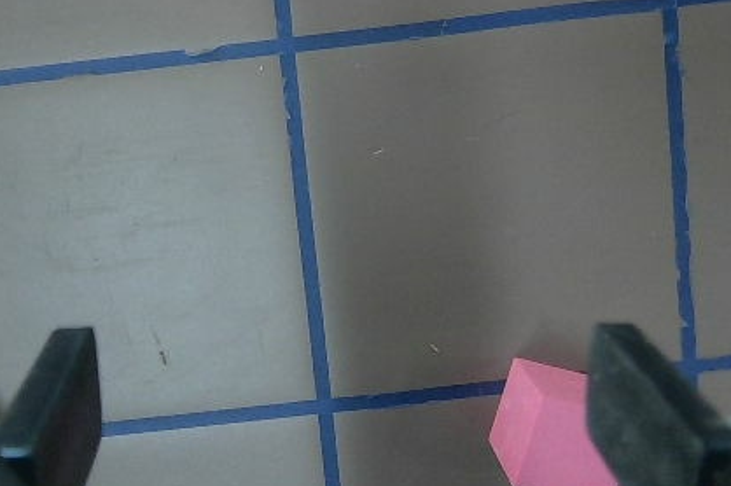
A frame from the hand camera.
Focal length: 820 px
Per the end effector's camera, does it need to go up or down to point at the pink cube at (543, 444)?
down

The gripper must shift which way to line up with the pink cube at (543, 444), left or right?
right

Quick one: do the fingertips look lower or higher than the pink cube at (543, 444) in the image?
higher

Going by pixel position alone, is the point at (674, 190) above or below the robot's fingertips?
above

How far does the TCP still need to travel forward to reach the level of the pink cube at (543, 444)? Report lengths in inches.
11.1 inches

